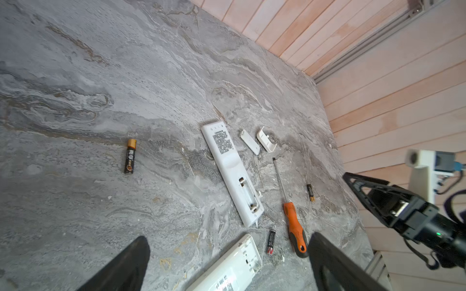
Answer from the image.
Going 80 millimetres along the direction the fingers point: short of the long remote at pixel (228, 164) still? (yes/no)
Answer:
Yes.
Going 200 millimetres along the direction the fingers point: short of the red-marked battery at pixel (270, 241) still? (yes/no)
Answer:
No.
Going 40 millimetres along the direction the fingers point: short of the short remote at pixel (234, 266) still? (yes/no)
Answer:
Yes.
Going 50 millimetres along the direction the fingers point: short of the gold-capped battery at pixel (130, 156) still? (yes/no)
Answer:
Yes.
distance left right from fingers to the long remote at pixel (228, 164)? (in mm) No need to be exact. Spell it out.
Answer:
Right by three millimetres.
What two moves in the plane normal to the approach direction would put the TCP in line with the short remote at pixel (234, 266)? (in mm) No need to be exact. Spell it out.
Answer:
Right by eleven millimetres, down by one hundred sixty-one millimetres.
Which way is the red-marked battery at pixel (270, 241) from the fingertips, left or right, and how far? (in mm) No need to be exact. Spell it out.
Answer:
Right by eighty-three millimetres.
